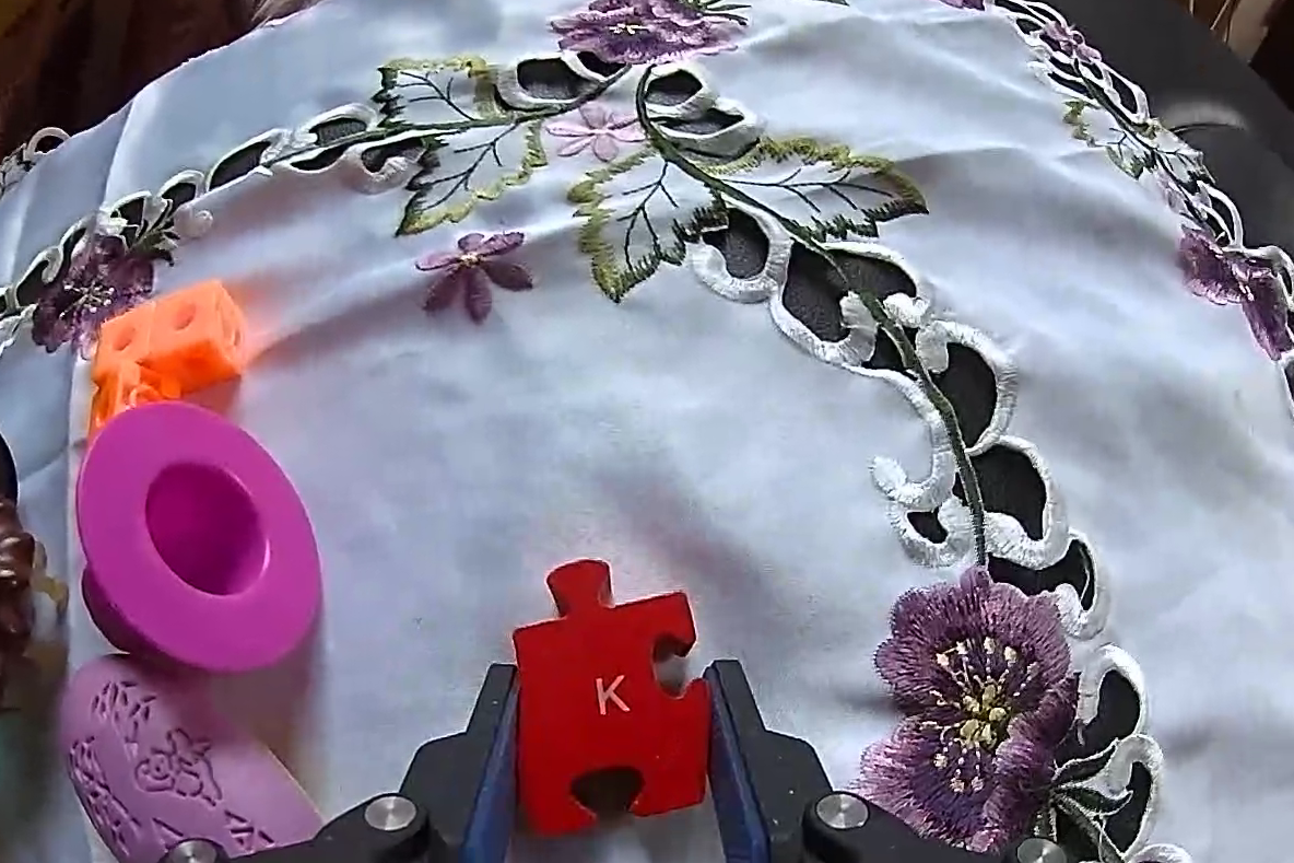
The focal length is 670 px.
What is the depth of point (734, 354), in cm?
13.9
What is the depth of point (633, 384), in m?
0.138
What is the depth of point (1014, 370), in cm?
13.1
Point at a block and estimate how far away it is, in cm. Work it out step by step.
Location: (593, 704)
Edge pixels: (519, 699), (709, 693)
Span in the image = √((709 − 519)² + (699 − 693)²) = 190 px
Actual span ≈ 3.1 cm
Depth = focal length × actual span ÷ span in the image = 670 × 3.1 ÷ 190 = 10.9 cm
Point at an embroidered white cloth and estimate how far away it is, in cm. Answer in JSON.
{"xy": [721, 251], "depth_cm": 14.8}
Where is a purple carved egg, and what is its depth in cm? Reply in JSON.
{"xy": [163, 769], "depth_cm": 9.2}
